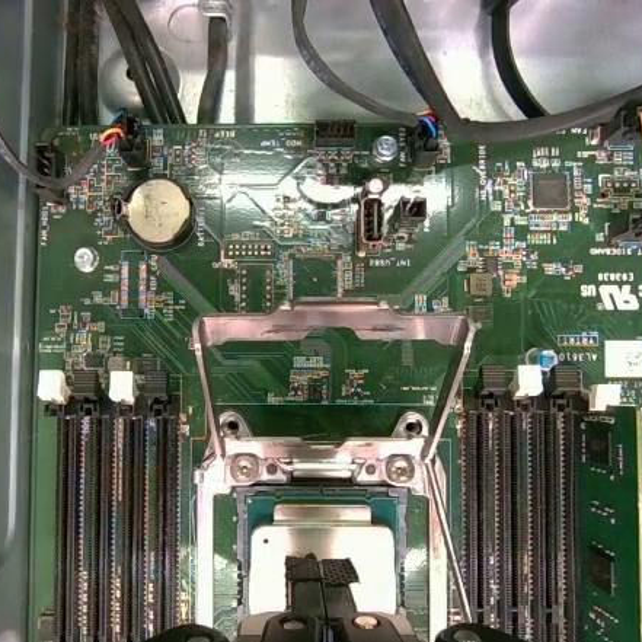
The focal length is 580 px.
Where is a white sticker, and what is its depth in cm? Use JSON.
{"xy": [625, 355], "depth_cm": 17.7}
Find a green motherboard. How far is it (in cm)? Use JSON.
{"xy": [585, 261], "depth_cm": 17.9}
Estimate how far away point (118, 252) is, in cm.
18.2
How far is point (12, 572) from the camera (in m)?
0.171
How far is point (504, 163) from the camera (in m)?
0.181
